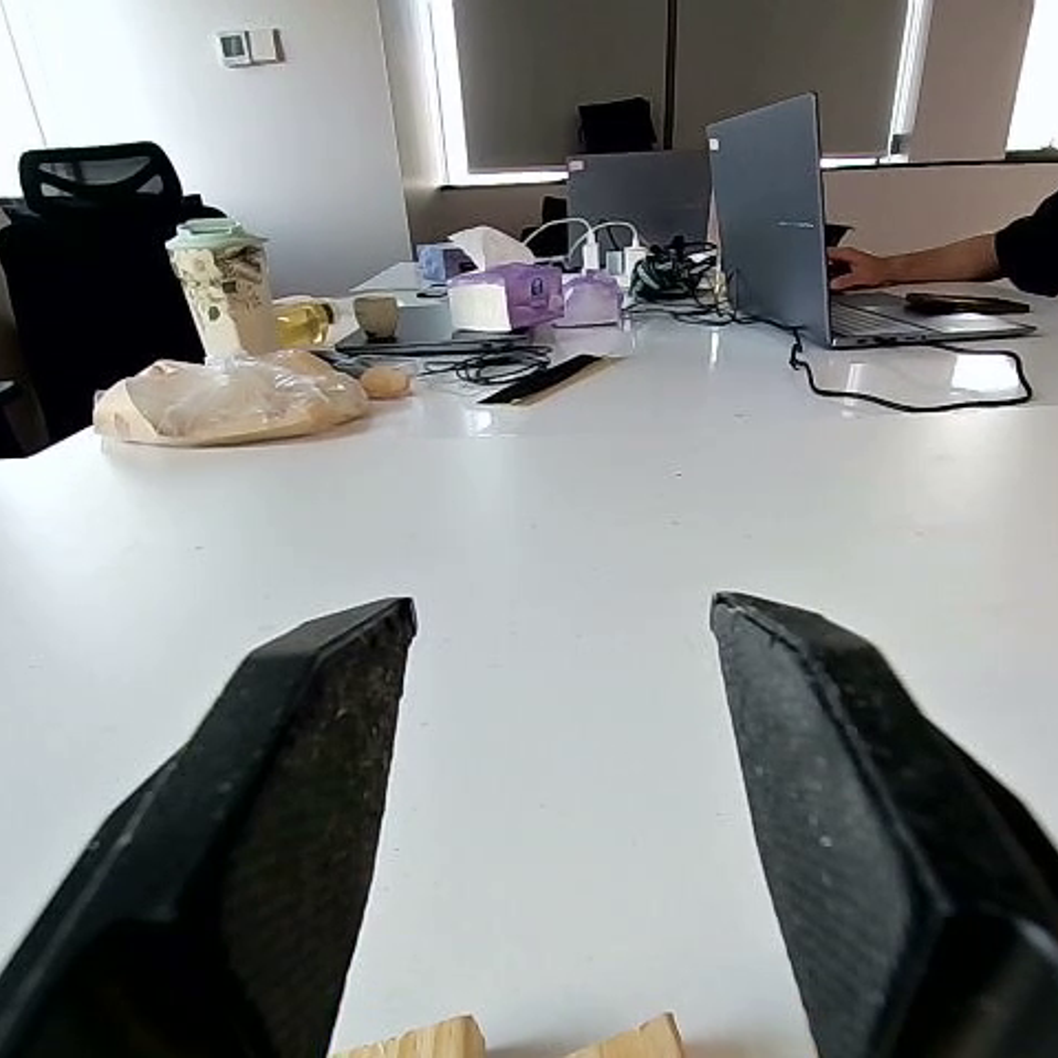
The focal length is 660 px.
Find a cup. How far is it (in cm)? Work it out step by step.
Pixel: (225, 267)
Endpoints: (183, 294), (270, 281)
Apparent size = √((270 − 183)² + (294 − 281)²) = 88 px
Real size ≈ 8.4 cm
Distance from the camera = focal length × real size ÷ apparent size = 660 × 8.4 ÷ 88 = 63.0 cm
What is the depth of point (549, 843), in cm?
20.3
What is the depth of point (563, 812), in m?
0.213
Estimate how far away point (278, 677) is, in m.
0.068
